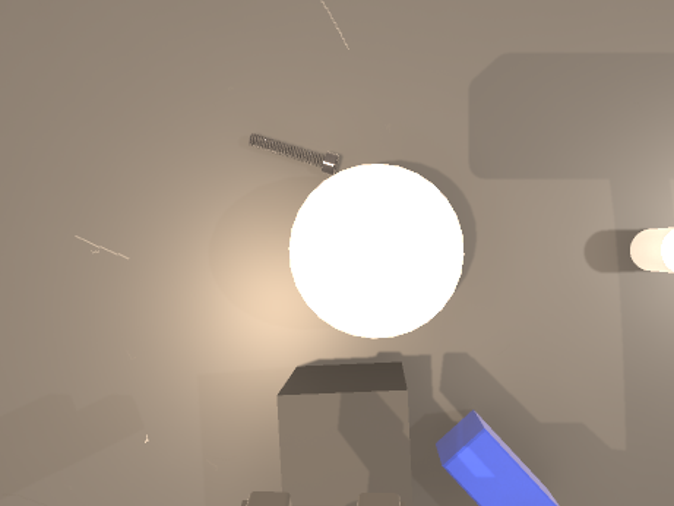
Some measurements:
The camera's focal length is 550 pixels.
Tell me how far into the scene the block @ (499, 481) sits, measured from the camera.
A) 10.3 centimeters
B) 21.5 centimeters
B) 21.5 centimeters
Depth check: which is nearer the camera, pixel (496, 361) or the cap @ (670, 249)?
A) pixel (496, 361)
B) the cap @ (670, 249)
B) the cap @ (670, 249)
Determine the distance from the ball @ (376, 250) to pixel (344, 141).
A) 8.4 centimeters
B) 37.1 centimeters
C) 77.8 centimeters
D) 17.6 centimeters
A) 8.4 centimeters
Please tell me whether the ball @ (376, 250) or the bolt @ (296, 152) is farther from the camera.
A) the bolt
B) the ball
A) the bolt
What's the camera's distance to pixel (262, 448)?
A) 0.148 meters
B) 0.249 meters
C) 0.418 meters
B) 0.249 meters
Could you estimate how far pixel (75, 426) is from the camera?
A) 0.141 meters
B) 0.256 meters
B) 0.256 meters
